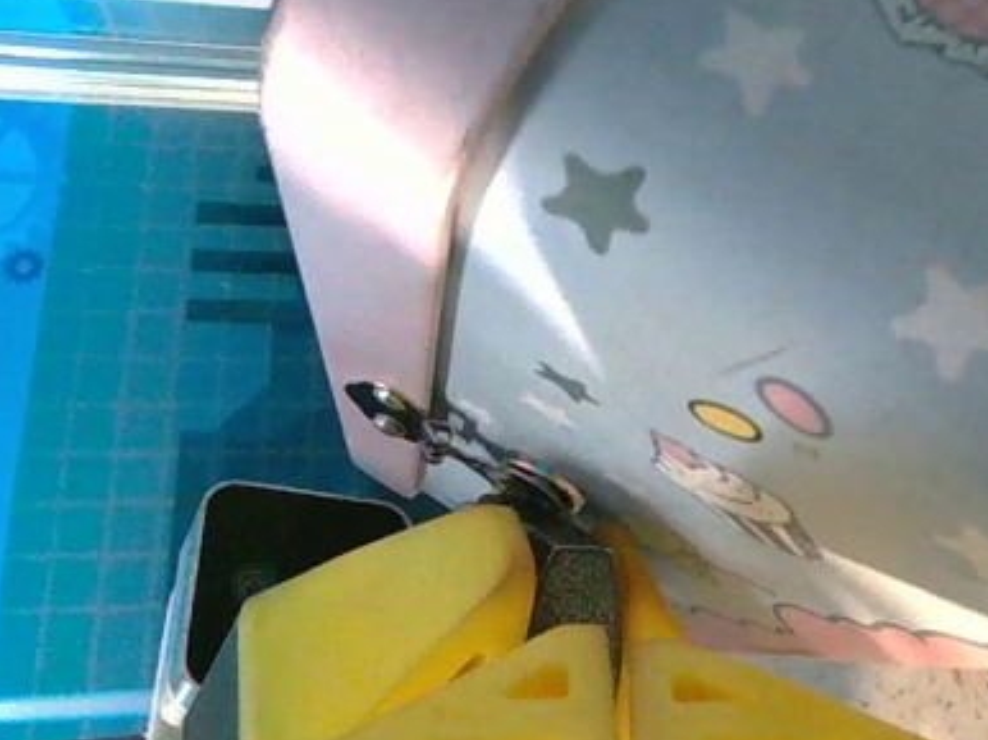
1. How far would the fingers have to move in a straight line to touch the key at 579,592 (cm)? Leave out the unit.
1.8
